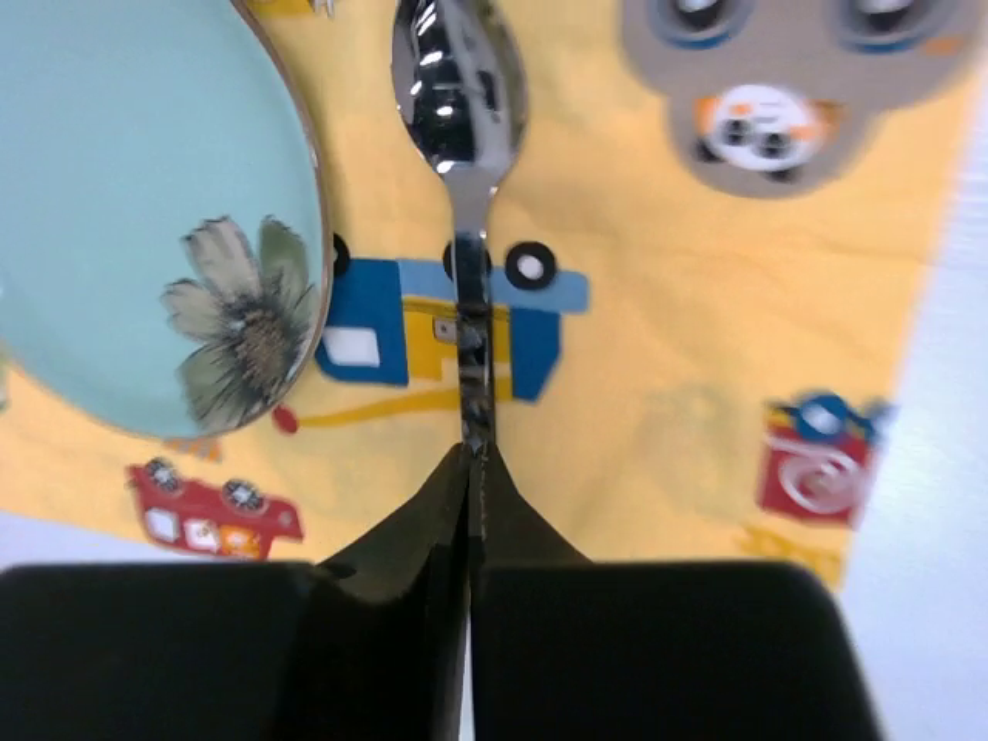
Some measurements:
would 60 mm of forward travel leave the gripper short of the spoon seen at (459,93)
A: Yes
B: No
=> A
Quick one: lateral offset from the jaws to the spoon seen at (459,93)? Give it in millimetres.
=> left 6 mm
